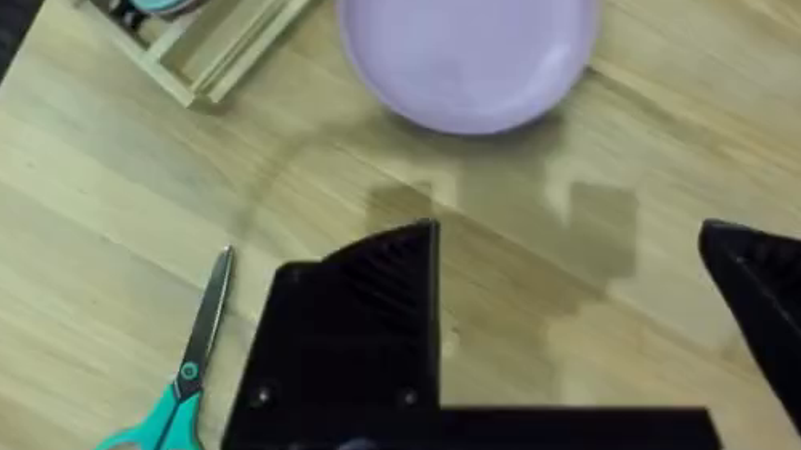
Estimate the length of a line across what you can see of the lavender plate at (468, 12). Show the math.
True size ~ 17.5 cm
Opposite edges: (342, 22), (596, 22)
Size in the image = 596 - 342 = 254 px
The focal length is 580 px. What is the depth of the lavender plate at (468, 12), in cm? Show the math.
Distance = focal length * true size / size in the image = 580 * 17.5 / 254 = 40.0 cm
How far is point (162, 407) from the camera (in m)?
0.414
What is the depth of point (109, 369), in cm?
42.5
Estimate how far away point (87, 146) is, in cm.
42.4
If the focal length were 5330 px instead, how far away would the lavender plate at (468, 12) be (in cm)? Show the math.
Distance = focal length * true size / size in the image = 5330 * 17.5 / 254 = 367.2 cm
